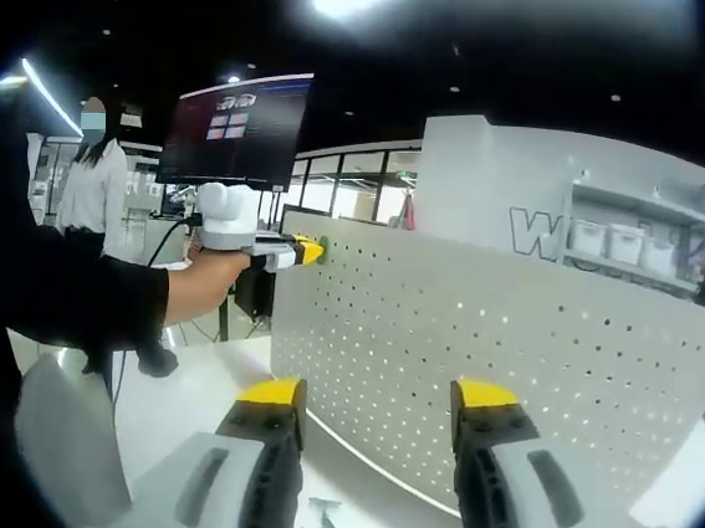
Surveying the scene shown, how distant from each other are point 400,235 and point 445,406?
0.697 feet

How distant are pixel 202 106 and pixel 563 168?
2.865 metres

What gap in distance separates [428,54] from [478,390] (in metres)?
2.612

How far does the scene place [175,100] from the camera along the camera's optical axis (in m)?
2.804

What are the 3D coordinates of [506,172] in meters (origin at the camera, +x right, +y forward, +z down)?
(1.586, 2.269, -0.957)

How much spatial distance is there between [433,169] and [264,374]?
2.777 m

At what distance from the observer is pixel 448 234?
2.651 m

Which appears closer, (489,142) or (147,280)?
(147,280)

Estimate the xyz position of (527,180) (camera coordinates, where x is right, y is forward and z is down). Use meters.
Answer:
(1.755, 2.128, -0.841)

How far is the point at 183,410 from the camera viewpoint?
0.354 metres

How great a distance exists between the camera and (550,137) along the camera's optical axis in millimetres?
1888

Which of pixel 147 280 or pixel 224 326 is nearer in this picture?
pixel 147 280

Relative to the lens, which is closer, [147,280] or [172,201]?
[147,280]

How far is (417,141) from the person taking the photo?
3.546 metres

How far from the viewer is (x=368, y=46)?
180.7 centimetres

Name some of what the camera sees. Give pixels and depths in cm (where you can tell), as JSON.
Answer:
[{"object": "white perforated mounting plate", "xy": [495, 338], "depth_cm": 22.5}, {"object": "table", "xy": [184, 414], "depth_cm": 34.6}, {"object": "green hook", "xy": [325, 242], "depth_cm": 40.6}, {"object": "person", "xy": [91, 201]}, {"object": "dark screen", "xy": [234, 127], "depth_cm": 64.6}]

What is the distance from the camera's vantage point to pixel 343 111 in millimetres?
3221

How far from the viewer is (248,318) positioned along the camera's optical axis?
2.626 meters
